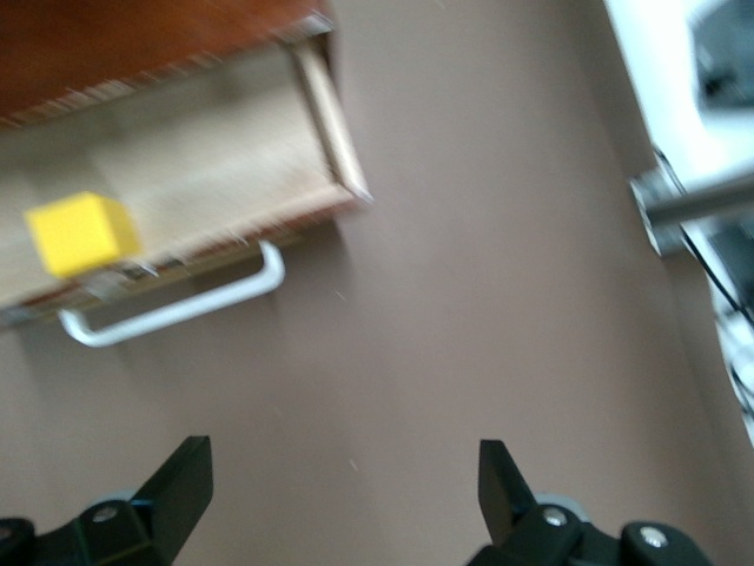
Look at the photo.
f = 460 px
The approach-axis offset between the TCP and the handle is 21 centimetres.
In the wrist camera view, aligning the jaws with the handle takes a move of 8 centimetres to the left and 4 centimetres up.
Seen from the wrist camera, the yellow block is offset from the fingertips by 20 centimetres to the left.
